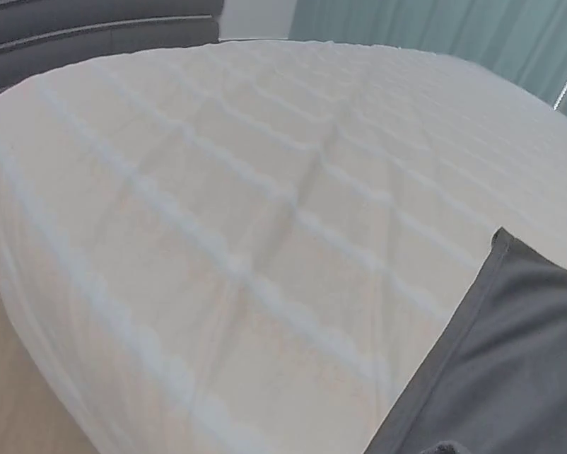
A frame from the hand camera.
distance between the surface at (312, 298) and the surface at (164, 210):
5.1 inches
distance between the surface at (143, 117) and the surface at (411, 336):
13.3 inches
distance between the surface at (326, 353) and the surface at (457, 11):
74.0 inches
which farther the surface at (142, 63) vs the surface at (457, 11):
The surface at (457, 11)
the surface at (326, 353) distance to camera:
7.9 inches
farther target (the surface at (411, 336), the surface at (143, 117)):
The surface at (143, 117)
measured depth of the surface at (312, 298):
9.2 inches
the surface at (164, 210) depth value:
11.1 inches
